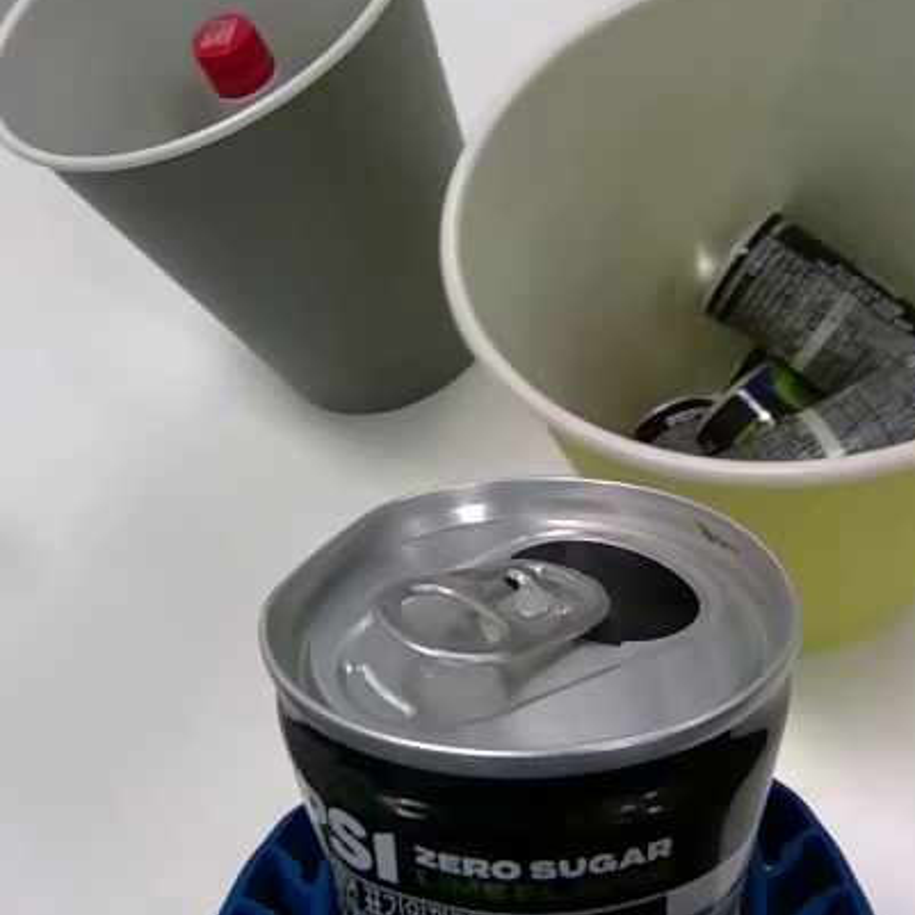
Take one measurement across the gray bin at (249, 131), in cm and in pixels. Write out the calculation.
True size ≈ 18.0 cm
Opposite edges: (76, 193), (452, 104)
Size in the image = √((452 - 76)² + (193 - 104)²) = 386 px
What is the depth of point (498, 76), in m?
0.661
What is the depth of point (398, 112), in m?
0.394
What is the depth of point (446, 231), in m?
0.283
